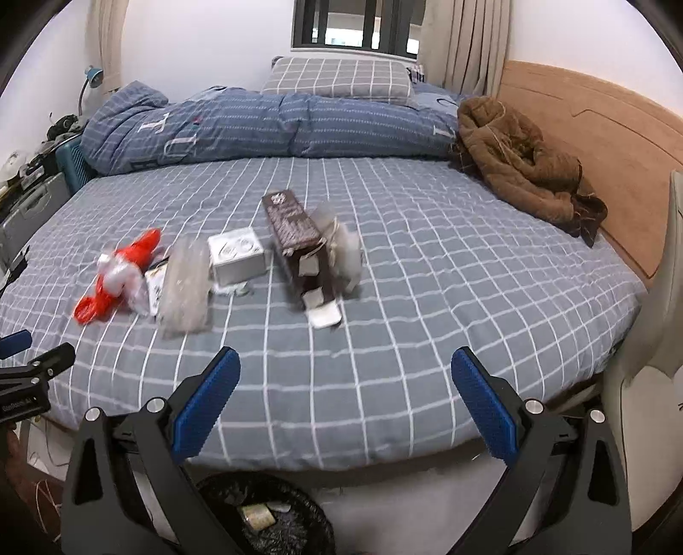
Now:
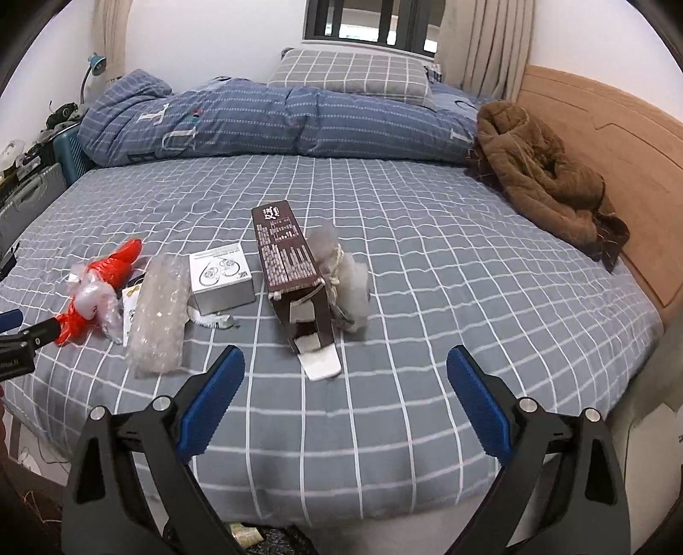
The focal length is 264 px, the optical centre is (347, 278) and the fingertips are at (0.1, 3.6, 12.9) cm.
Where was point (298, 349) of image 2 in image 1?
[305, 304]
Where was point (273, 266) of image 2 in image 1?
[285, 233]
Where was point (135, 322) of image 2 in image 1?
[165, 291]
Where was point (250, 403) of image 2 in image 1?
[267, 348]
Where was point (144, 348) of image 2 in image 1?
[174, 308]
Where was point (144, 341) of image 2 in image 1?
[174, 303]
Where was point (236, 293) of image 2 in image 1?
[250, 267]
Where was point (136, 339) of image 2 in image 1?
[167, 302]
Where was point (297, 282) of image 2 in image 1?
[304, 242]
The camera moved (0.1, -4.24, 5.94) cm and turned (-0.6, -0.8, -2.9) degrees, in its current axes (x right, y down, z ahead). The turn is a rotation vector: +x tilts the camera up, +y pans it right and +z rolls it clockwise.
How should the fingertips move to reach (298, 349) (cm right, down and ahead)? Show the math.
In image 1: (305, 304)
Lens distortion: small
Corrected for the turn = (305, 304) rotated by (0.6, 0.8, 2.9) degrees = (308, 299)
Parallax in y = 299 - 349 = -50 px
Pixels from centre = 299 - 278 = 21 px
Depth = (focal length * move down - pixels from centre * move ahead) / parallax = (264 * (-4.24) - 21 * 5.94) / (-50) = (-1119.36 - 124.74) / (-50) = -1244.1 / (-50) = 24.9 cm
Right of the camera ~ -4.8 cm
Down from the camera ~ 6.9 cm
Offset = (right, down, depth) - fingertips = (-4.8, 6.9, 24.9) - (0.1, 3.6, 12.9) = (-4.9, 3.3, 12.0) cm
Would the fingertips close on that exact spot? no
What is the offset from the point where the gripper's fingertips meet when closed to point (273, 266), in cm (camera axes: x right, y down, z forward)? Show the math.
In image 1: (285, 233)
Lens distortion: small
Corrected for the turn = (285, 233) rotated by (0.6, 0.8, 2.9) degrees = (291, 227)
Parallax in y = 227 - 266 = -39 px
Pixels from centre = 227 - 278 = -51 px
Depth = (focal length * move down - pixels from centre * move ahead) / parallax = (264 * (-4.24) - (-51) * 5.94) / (-39) = (-1119.36 - (-302.94)) / (-39) = -816.42 / (-39) = 20.9 cm
Right of the camera ~ -6.1 cm
Down from the camera ~ -1.0 cm
Offset = (right, down, depth) - fingertips = (-6.1, -1.0, 20.9) - (0.1, 3.6, 12.9) = (-6.2, -4.6, 8.0) cm
Would the fingertips close on that exact spot? no
